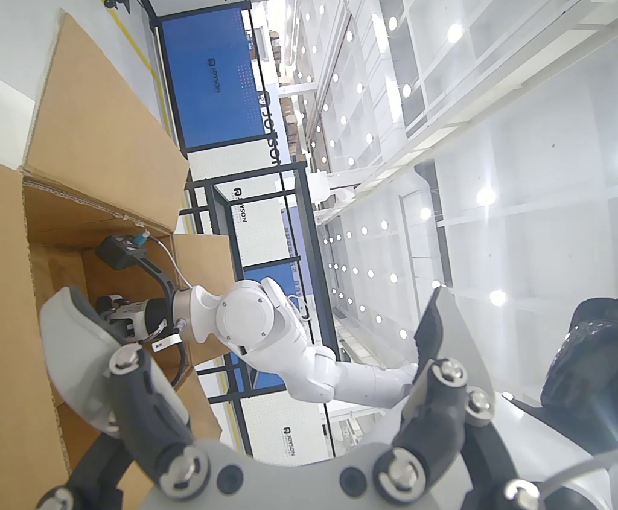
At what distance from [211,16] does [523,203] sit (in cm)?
463.3

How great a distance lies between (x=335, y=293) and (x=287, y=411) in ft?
13.96

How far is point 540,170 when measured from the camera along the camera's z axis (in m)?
3.92

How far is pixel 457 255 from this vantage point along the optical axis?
16.180ft

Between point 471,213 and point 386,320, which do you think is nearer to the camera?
point 471,213

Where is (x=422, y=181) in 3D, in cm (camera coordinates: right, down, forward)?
(211.7, -136.7, 558.0)

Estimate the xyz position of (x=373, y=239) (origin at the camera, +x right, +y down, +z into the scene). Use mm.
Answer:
(1453, -350, 6699)

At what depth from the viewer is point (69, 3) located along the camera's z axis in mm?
1526

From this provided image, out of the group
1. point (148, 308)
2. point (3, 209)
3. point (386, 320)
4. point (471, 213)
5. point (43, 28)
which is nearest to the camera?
point (3, 209)

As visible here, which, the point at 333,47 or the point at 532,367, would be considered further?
the point at 333,47

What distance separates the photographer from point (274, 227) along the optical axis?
3.30 metres

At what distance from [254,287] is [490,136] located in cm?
518.6

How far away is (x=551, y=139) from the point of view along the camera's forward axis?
12.487 ft

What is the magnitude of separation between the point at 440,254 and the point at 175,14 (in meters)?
5.24

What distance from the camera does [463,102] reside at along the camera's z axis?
419.7 cm

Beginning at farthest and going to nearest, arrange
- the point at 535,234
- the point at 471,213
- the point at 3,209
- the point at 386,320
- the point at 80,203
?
the point at 386,320 → the point at 471,213 → the point at 535,234 → the point at 80,203 → the point at 3,209

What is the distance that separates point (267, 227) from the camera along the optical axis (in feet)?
10.79

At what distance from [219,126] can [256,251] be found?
1.54 metres

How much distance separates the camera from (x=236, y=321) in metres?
0.36

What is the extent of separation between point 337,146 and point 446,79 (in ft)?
8.38

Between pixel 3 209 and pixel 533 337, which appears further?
pixel 533 337

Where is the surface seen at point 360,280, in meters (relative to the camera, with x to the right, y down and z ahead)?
(1.260, 0.640, 7.154)

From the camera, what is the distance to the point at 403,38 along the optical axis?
4.82 meters
